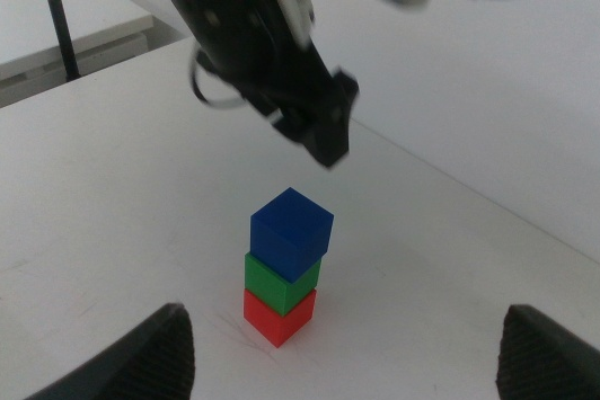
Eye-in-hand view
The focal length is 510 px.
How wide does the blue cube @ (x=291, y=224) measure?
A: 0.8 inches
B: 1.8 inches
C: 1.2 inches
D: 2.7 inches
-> D: 2.7 inches
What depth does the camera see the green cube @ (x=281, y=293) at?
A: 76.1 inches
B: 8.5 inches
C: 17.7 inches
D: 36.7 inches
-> C: 17.7 inches
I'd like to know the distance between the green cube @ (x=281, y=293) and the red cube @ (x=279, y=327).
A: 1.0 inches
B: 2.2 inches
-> B: 2.2 inches
